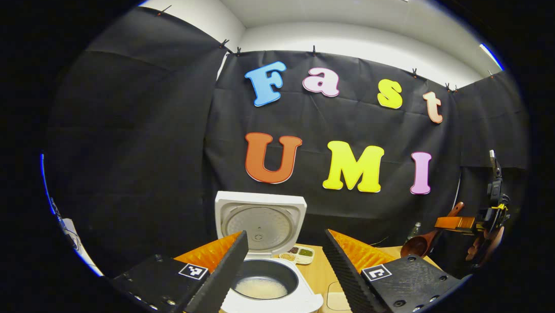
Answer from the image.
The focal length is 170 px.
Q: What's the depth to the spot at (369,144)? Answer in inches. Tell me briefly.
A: The distance from the camera to the spot at (369,144) is 31.8 in.
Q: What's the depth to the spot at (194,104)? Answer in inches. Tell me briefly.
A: The distance from the camera to the spot at (194,104) is 30.6 in.
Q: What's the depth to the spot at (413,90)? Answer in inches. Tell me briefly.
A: The distance from the camera to the spot at (413,90) is 27.5 in.
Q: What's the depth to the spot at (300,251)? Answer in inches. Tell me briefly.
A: The distance from the camera to the spot at (300,251) is 25.2 in.
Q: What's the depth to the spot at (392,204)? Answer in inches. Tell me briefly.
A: The distance from the camera to the spot at (392,204) is 28.1 in.
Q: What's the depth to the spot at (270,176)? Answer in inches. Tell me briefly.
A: The distance from the camera to the spot at (270,176) is 35.1 in.
